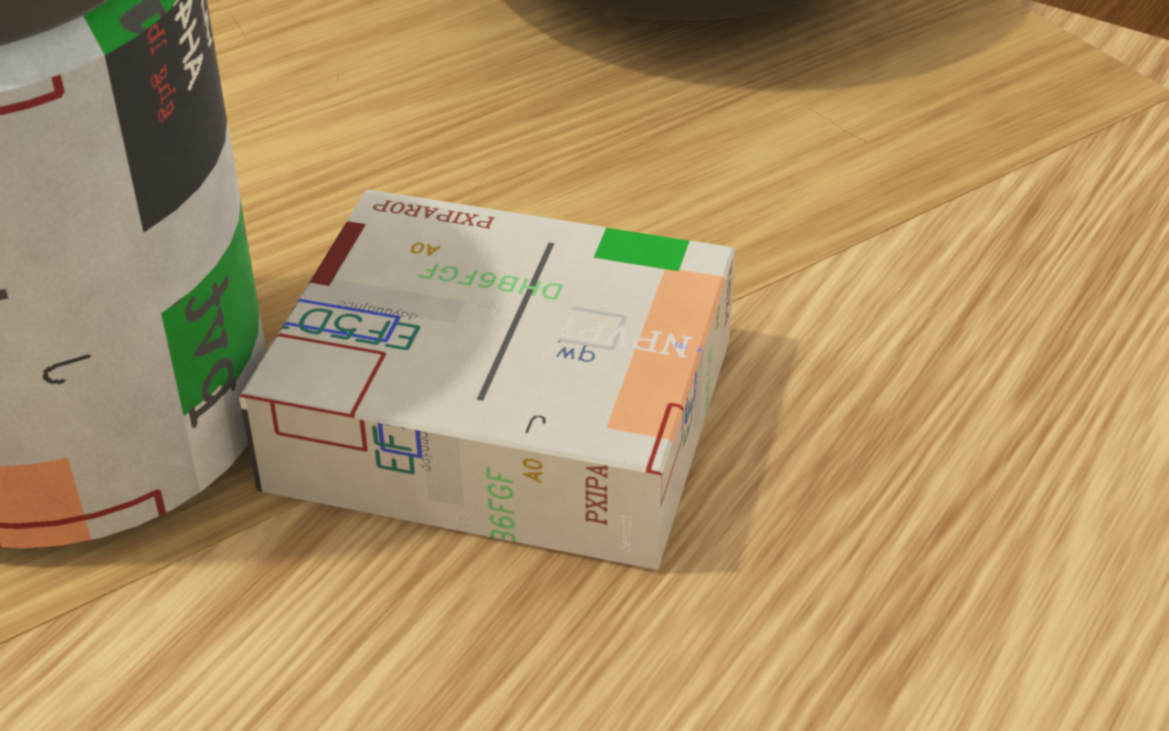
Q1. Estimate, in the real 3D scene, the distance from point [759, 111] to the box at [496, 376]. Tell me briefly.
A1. Straight-line distance, point [759, 111] to the box at [496, 376]: 15.9 cm.

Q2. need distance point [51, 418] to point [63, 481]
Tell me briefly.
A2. Point [51, 418] and point [63, 481] are 1.7 cm apart.

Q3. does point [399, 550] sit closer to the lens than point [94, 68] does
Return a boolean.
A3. false

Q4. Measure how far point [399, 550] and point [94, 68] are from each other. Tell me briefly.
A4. Between point [399, 550] and point [94, 68], the distance is 12.0 cm.

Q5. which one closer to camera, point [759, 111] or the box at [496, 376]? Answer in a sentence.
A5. When point [759, 111] and the box at [496, 376] are compared by distance to the camera, the closer is the box at [496, 376].

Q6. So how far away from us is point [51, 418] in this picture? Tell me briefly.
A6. Measured from the camera, point [51, 418] is 32.9 cm away.

